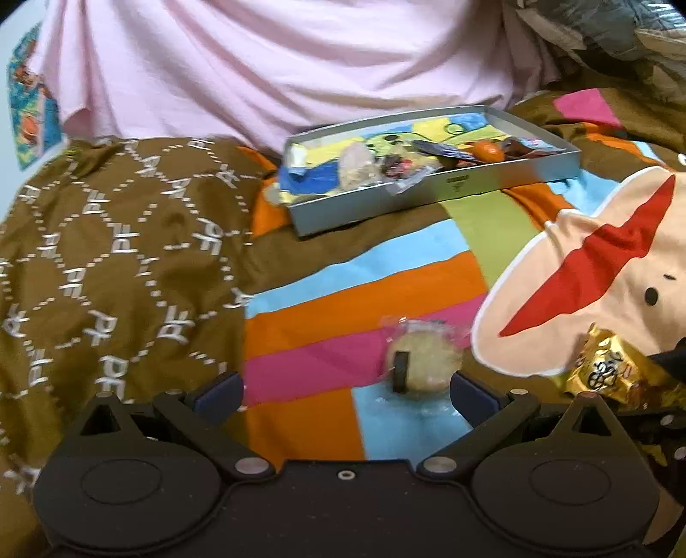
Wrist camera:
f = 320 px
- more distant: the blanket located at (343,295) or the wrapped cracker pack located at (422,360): blanket
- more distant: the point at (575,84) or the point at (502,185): point at (575,84)
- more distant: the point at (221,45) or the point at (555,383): point at (221,45)
